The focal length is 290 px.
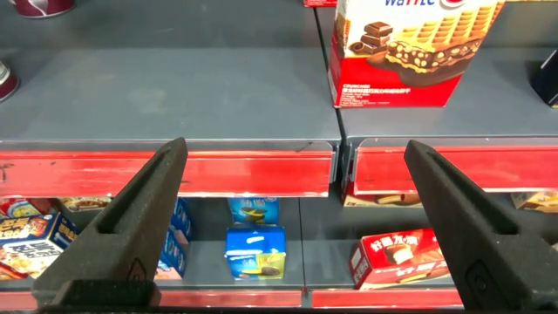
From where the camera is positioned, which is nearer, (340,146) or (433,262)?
(340,146)

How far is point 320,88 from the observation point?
0.864ft

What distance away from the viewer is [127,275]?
2.82 inches

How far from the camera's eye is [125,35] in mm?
329

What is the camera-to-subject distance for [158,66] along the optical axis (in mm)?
289

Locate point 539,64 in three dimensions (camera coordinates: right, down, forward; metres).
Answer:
(0.261, -0.091, 0.283)

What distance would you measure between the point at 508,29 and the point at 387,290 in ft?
1.470

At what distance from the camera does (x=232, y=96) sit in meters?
0.258

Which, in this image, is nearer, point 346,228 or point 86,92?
point 86,92

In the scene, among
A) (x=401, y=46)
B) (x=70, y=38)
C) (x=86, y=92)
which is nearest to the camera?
(x=401, y=46)

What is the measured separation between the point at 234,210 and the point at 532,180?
1.508 feet

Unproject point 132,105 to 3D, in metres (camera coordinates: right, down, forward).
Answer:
(-0.127, -0.044, 0.251)

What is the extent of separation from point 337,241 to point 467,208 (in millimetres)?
536

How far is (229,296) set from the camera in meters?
0.532

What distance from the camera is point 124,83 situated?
27.2cm

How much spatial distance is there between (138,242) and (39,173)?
208mm

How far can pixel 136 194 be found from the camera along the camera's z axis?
8.9 cm
